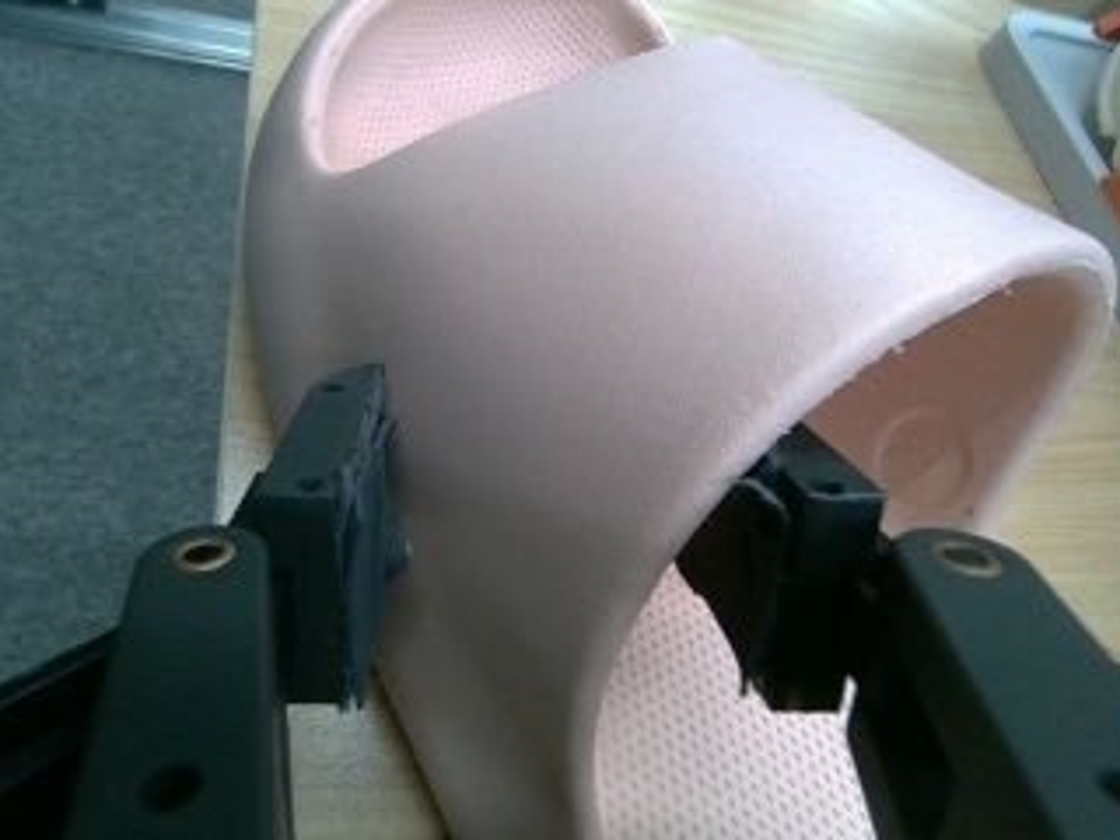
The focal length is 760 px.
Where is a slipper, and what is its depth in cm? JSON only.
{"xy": [649, 264], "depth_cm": 8.8}
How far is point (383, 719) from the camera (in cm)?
12.4
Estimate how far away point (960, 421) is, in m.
0.128
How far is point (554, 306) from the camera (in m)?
0.091
